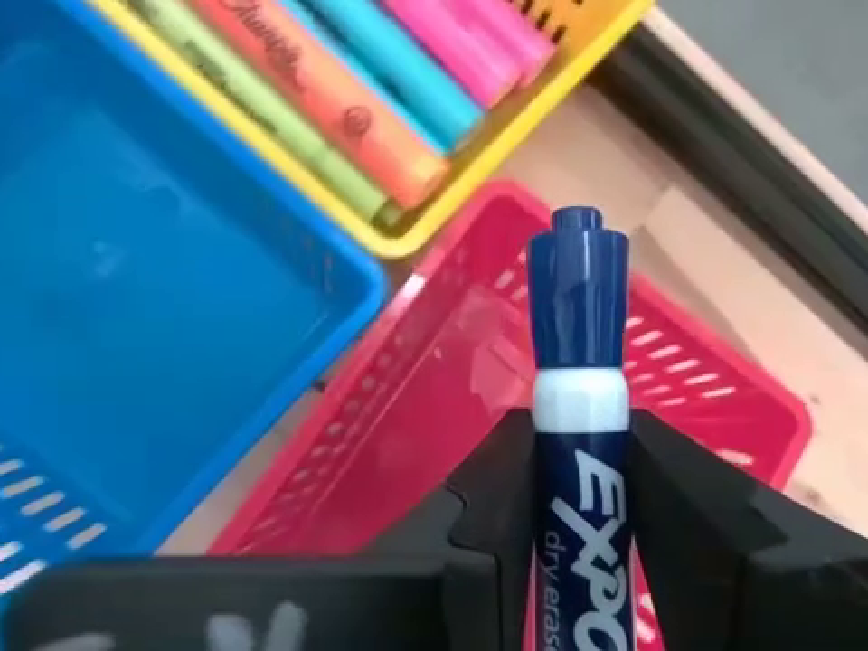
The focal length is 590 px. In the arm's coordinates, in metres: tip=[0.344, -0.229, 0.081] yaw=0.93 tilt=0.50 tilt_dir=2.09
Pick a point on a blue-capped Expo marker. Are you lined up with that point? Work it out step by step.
Blue-capped Expo marker: pixel (574, 344)
Spot straight below the gripper: (580, 428)
Gap right in the image ≈ -0.006 m
Gap up in the image ≈ 0.014 m
Image right, in the arm's axes = (cos(yaw), sin(yaw)) = (cos(0.93), sin(0.93)) = (0.598, 0.802)
Image up, in the arm's axes = (-sin(yaw), cos(yaw)) = (-0.802, 0.598)
Move = gap right × image right + gap up × image up = -0.006 × (0.598, 0.802) + 0.014 × (-0.802, 0.598) = (-0.015, 0.004) m
New position = tip + move = (0.344, -0.229) + (-0.015, 0.004) = (0.329, -0.225) m
Distance to move = √((-0.015)² + 0.004²) = 0.016 m
Lined up (within 0.02 m)? 0.016 < 0.02, so yes
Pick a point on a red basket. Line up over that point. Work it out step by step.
Red basket: pixel (702, 391)
Spot straight below the gripper: (580, 428)
Gap right in the image ≈ 0.060 m
Gap up in the image ≈ 0.006 m
Image right, in the arm's axes = (cos(yaw), sin(yaw)) = (cos(0.93), sin(0.93)) = (0.598, 0.802)
Image up, in the arm's axes = (-sin(yaw), cos(yaw)) = (-0.802, 0.598)
Move = gap right × image right + gap up × image up = 0.060 × (0.598, 0.802) + 0.006 × (-0.802, 0.598) = (0.031, 0.052) m
New position = tip + move = (0.344, -0.229) + (0.031, 0.052) = (0.375, -0.177) m
Distance to move = √(0.031² + 0.052²) = 0.061 m
Lined up already (within 0.02 m)? 0.061 ≥ 0.02, so no
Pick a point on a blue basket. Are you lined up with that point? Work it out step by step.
Blue basket: pixel (105, 310)
Spot straight below the gripper: (580, 428)
Gap right in the image ≈ -0.120 m
Gap up in the image ≈ 0.030 m
Image right, in the arm's axes = (cos(yaw), sin(yaw)) = (cos(0.93), sin(0.93)) = (0.598, 0.802)
Image up, in the arm's axes = (-sin(yaw), cos(yaw)) = (-0.802, 0.598)
Move = gap right × image right + gap up × image up = -0.120 × (0.598, 0.802) + 0.030 × (-0.802, 0.598) = (-0.096, -0.078) m
New position = tip + move = (0.344, -0.229) + (-0.096, -0.078) = (0.248, -0.307) m
Distance to move = √((-0.096)² + (-0.078)²) = 0.124 m
Lined up (within 0.02 m)? 0.124 ≥ 0.02, so no
